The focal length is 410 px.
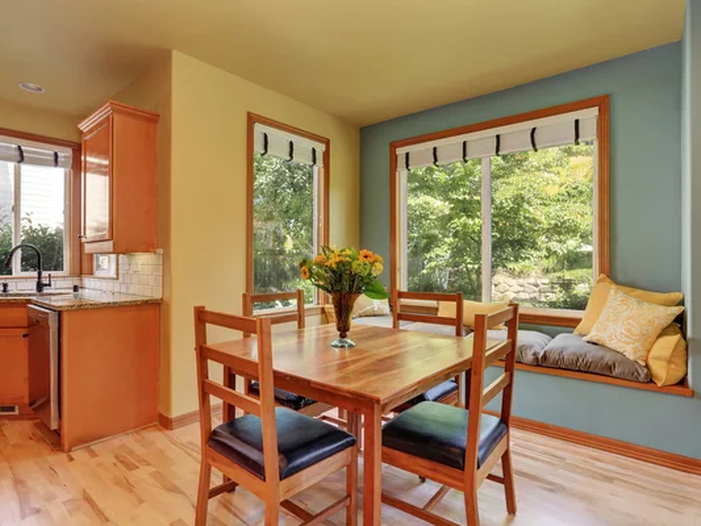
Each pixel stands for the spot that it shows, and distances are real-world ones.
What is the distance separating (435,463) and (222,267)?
7.20 ft

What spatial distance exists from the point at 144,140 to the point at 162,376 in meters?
1.70

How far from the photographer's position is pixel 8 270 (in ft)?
11.7

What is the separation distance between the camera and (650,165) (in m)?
2.97

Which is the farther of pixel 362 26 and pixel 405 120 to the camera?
pixel 405 120

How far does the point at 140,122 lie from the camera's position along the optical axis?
287 cm

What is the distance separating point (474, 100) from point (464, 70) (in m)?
0.59

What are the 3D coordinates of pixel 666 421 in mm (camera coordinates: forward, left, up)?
(2427, -1797, -904)

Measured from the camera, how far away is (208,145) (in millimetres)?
3058

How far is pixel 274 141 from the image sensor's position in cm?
362

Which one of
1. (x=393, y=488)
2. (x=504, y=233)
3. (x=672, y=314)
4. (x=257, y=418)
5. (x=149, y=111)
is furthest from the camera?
(x=504, y=233)

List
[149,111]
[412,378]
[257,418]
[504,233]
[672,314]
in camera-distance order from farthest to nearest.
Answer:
[504,233] → [149,111] → [672,314] → [257,418] → [412,378]

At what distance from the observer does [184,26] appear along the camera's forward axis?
2.53 m

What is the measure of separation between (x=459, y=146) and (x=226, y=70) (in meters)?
2.12

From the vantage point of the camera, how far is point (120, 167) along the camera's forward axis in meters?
2.80

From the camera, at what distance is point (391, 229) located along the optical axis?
431 centimetres

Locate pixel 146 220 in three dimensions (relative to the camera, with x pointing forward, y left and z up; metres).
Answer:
(2.93, 1.48, 0.31)

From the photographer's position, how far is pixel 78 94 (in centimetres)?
341

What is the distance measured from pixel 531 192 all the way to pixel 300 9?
2325mm

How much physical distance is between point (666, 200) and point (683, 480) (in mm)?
1760

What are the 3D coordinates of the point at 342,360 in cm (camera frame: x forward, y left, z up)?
(169, 3, -40)

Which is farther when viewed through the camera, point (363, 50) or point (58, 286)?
point (58, 286)

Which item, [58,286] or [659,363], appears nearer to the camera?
[659,363]
